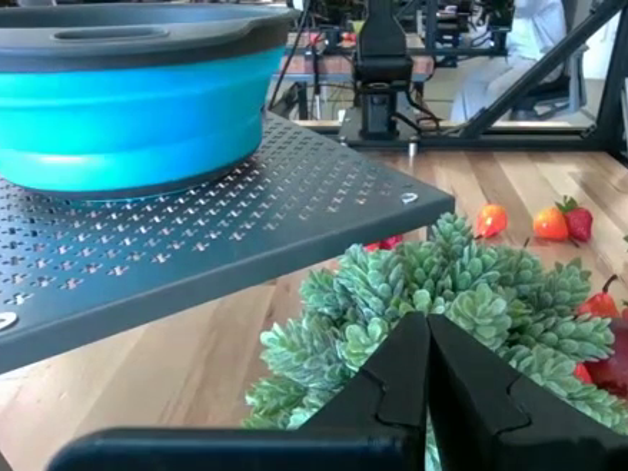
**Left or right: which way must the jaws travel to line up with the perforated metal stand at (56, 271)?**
Left

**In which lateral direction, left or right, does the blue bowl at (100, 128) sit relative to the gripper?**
Left

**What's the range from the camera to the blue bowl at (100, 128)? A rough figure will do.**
~21 cm

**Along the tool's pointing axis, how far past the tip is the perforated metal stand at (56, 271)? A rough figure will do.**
~8 cm

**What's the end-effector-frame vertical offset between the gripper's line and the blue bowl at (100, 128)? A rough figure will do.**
Up by 4 cm

